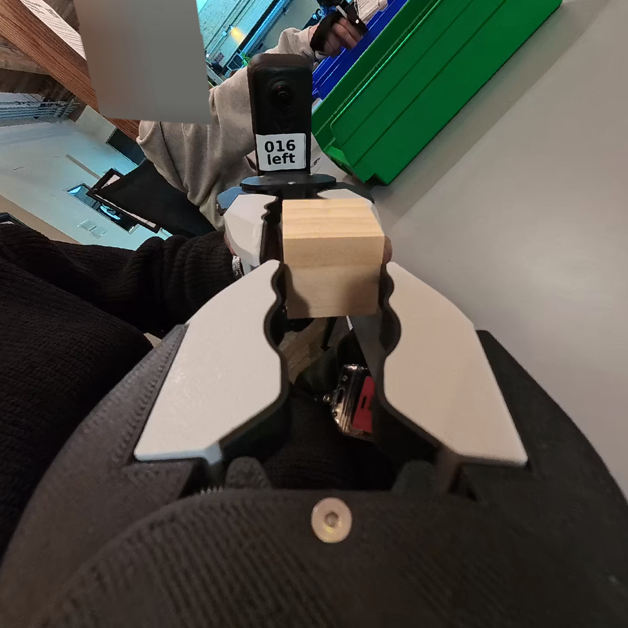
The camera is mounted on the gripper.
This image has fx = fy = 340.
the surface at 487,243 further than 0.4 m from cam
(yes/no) No.
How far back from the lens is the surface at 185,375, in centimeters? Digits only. 8.2
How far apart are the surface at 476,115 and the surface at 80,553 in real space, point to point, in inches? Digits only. 16.8
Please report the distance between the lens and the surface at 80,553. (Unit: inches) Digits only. 2.2
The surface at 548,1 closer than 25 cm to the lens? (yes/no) No.
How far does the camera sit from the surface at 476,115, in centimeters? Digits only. 33.4
